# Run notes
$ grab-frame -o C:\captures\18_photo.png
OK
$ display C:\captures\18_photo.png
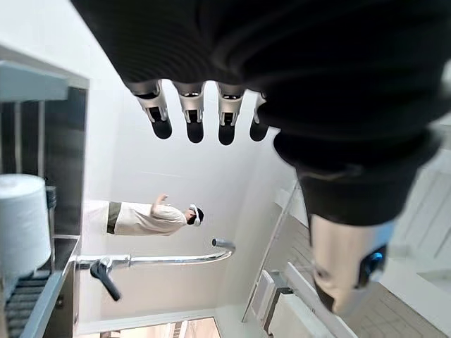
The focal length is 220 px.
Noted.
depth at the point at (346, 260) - 72 mm
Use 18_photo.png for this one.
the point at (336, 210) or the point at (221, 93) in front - The point at (336, 210)
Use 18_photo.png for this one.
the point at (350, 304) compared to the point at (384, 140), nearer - The point at (384, 140)
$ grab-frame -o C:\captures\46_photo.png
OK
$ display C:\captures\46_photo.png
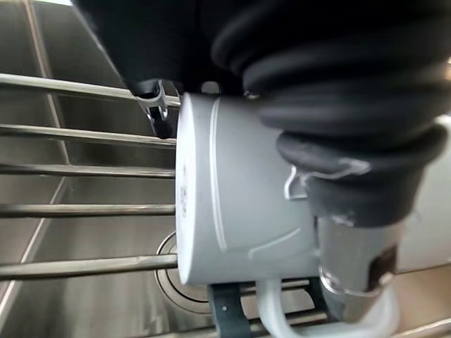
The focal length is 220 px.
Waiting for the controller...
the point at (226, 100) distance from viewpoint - 81 mm
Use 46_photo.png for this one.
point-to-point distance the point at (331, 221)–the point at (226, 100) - 54 mm
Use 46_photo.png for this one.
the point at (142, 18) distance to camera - 61 mm
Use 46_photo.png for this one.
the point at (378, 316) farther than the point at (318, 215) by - 39 mm
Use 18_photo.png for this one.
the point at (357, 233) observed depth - 65 mm
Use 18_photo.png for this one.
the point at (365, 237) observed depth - 66 mm
